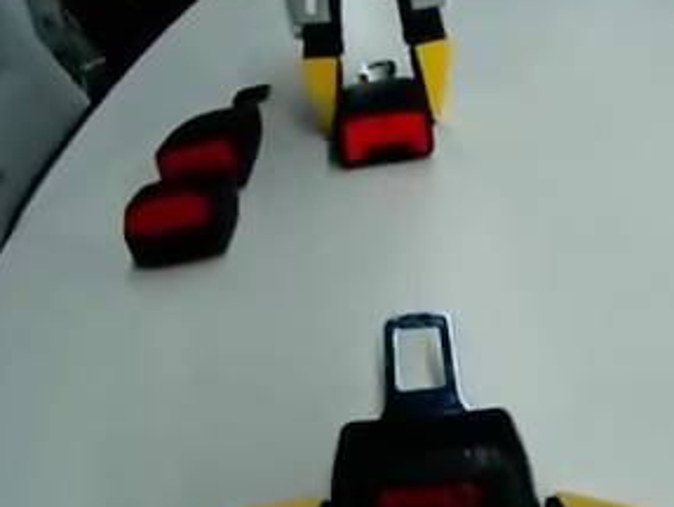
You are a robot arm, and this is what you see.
distance pixel column 196, row 402 and pixel column 158, row 470
A. 1.1 inches B. 1.7 inches
A
In terms of distance to the camera, which is greater: pixel column 196, row 402 or pixel column 475, row 38?
A. pixel column 196, row 402 B. pixel column 475, row 38
B
Which is nearest the camera out of pixel column 496, row 320 and pixel column 491, row 165?
A. pixel column 496, row 320 B. pixel column 491, row 165
A
